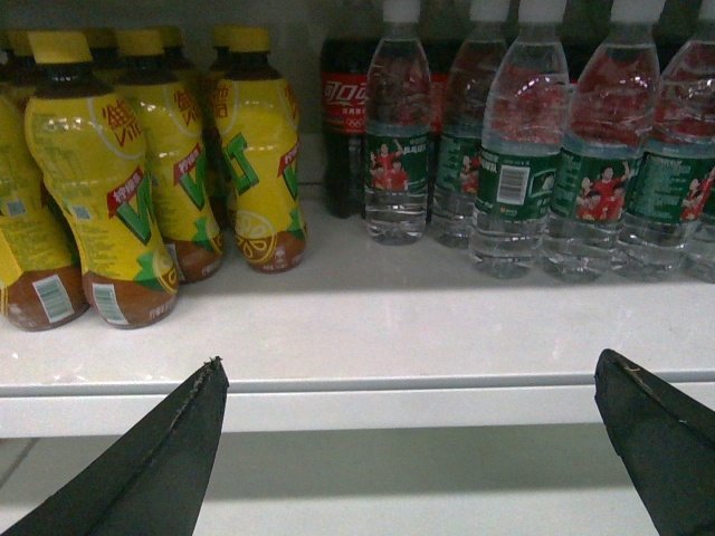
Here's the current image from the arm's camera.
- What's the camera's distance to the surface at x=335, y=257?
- approximately 45.5cm
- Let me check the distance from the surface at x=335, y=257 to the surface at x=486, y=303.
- approximately 15.6cm
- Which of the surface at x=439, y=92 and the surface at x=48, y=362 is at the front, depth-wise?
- the surface at x=48, y=362
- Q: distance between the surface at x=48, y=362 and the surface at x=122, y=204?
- approximately 12.5cm
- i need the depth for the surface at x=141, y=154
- approximately 30.6cm
